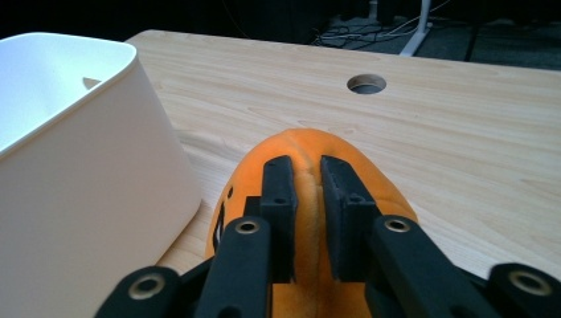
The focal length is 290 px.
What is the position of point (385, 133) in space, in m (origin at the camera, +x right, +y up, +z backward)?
(0.115, 0.028, -0.312)

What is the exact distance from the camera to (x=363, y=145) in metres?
0.30

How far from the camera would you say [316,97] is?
376mm

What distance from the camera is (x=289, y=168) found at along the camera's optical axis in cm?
9.4

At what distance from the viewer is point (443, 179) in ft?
0.85

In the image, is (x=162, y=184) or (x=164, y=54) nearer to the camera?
(x=162, y=184)

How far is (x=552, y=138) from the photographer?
10.80 inches

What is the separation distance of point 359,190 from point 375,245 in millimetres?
18

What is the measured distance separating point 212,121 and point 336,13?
2041 millimetres

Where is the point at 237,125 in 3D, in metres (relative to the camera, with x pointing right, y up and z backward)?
(-0.053, 0.042, -0.361)

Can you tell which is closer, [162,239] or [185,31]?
[162,239]

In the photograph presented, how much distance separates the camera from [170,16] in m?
1.54

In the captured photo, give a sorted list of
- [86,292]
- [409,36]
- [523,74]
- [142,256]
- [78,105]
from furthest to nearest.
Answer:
1. [409,36]
2. [523,74]
3. [142,256]
4. [86,292]
5. [78,105]

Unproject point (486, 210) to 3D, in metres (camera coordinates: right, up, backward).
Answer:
(0.169, -0.042, -0.234)

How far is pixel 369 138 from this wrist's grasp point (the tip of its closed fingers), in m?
0.22

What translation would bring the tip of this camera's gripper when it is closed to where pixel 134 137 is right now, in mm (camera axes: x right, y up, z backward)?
(-101, 20, -69)

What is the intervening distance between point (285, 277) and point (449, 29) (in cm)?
216.1

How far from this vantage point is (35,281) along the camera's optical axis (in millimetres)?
153

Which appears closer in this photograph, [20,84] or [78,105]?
[78,105]

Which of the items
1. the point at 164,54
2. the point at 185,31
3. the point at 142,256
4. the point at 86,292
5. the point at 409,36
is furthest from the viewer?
the point at 409,36

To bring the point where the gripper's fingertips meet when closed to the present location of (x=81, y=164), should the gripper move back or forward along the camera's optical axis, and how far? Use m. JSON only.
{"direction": "forward", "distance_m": 0.042}

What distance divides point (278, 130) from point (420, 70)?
0.21 meters

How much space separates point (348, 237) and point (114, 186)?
0.16m

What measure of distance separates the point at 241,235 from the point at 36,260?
0.495 feet

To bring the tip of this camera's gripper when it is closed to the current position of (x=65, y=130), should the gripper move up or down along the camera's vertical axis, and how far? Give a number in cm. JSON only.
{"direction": "up", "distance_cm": 2.0}

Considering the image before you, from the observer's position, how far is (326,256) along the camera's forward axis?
0.09m

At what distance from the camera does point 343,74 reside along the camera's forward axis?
15.92 inches
